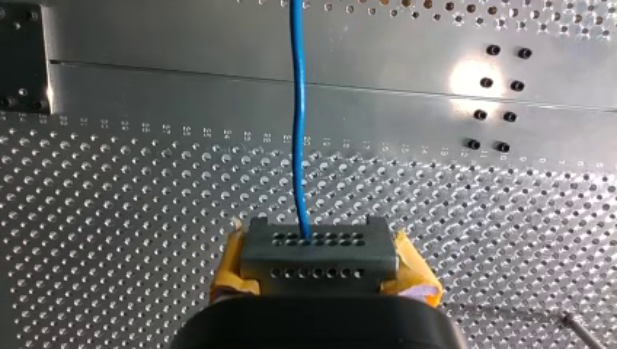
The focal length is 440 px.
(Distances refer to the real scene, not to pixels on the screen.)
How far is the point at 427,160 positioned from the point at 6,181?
431 mm

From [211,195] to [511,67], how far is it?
1.053ft

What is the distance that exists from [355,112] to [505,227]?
204mm

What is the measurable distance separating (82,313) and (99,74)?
269 millimetres

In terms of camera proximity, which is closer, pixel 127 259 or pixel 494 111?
pixel 494 111

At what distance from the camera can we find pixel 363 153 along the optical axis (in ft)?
1.46

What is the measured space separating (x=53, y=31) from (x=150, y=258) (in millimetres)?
243

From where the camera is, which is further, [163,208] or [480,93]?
[163,208]

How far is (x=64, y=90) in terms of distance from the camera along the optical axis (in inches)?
16.68

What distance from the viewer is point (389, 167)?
44.8 cm

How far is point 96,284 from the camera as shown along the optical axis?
19.20 inches

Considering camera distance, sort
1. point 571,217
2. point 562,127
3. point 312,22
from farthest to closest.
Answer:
point 571,217 → point 562,127 → point 312,22

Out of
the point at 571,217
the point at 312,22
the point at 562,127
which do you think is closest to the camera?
the point at 312,22

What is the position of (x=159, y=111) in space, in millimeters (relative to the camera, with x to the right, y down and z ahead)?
(-148, -74, 430)

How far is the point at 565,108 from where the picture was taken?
43.1 cm

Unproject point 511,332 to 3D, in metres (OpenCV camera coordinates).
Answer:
(0.232, 0.168, 0.509)

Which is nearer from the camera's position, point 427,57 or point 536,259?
point 427,57

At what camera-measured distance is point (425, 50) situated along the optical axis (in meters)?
0.41

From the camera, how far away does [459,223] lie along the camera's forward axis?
0.47m

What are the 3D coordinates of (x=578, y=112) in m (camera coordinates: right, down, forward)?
(0.263, -0.073, 0.432)

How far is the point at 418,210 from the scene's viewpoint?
46.4 centimetres

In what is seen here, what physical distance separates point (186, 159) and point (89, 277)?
178 millimetres

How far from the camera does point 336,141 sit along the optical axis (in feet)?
1.44
